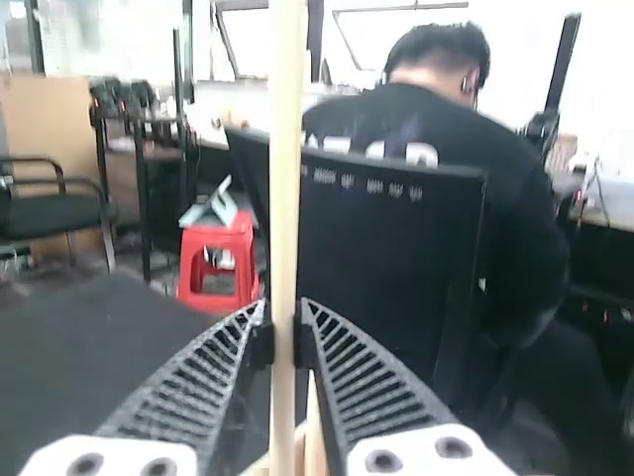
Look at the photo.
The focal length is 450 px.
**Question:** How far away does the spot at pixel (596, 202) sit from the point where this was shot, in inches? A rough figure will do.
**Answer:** 52 in.

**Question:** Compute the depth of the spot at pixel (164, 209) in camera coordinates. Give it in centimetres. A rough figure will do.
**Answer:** 230 cm.

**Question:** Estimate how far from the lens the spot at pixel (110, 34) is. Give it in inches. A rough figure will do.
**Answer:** 104 in.

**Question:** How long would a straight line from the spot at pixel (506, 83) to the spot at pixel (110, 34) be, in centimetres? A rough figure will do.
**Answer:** 219 cm.

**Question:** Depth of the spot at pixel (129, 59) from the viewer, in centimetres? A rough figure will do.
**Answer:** 275 cm.

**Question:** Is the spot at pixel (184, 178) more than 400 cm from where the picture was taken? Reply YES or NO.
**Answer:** NO.

